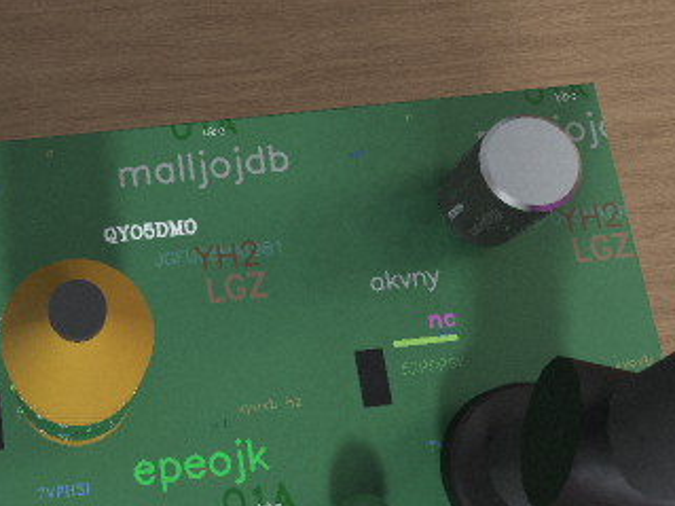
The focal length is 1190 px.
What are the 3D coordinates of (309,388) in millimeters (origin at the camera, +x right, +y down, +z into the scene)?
(-22, 103, 927)

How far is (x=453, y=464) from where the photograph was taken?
2.965 feet

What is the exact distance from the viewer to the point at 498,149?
885 millimetres

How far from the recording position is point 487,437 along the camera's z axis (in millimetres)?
912

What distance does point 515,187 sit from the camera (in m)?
0.88

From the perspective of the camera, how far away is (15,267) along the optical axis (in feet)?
2.95

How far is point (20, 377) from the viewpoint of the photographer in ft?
2.13

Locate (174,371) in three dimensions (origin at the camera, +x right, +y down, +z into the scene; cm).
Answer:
(-12.3, 9.1, 90.7)

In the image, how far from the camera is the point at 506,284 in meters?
0.98

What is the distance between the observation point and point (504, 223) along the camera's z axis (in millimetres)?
916

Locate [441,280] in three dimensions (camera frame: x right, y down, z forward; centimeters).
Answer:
(7.9, 2.1, 97.0)

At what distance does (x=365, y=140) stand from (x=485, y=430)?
24.6 cm

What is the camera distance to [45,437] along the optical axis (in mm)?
871
